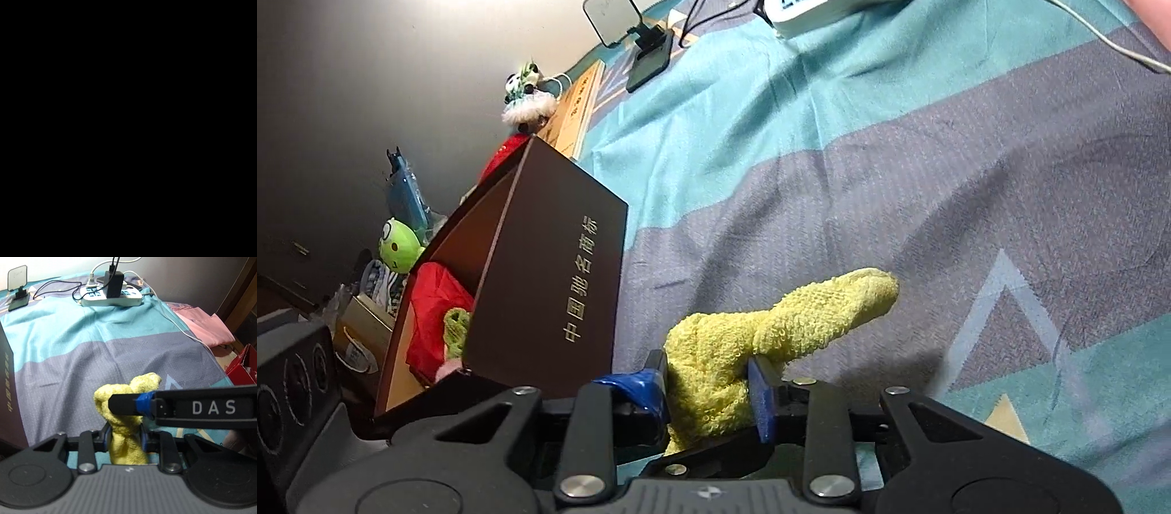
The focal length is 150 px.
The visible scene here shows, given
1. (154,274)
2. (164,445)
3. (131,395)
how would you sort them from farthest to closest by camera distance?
(154,274), (131,395), (164,445)

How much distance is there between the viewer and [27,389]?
0.630ft

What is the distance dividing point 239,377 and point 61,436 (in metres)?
0.481

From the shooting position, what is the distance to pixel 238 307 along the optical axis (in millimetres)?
937

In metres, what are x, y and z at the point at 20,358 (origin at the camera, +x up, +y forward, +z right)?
(0.051, 0.218, -0.202)

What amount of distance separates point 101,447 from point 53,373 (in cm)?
17.2

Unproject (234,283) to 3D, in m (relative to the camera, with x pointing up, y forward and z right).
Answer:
(0.892, 0.780, 0.900)

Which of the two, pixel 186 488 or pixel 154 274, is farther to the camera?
pixel 154 274

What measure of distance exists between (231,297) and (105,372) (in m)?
1.383

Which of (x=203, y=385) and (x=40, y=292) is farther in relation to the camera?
(x=40, y=292)

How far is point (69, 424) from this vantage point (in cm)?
18.3

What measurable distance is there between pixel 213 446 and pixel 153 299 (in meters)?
0.458

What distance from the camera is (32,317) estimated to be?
277mm

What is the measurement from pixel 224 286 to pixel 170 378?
1177 millimetres

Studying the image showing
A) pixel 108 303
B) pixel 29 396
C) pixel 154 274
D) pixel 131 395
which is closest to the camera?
pixel 131 395

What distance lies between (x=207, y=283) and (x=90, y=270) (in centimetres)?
80.0

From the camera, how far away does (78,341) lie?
0.264 meters

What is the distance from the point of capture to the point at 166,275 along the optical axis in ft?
2.005

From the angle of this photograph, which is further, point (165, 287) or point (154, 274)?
point (165, 287)

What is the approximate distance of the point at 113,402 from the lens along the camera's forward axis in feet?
0.420

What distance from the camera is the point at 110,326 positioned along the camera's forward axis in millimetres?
304

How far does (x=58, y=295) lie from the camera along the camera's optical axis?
34.6 centimetres

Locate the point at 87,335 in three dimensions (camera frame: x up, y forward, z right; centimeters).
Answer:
(10.0, 27.5, -8.2)
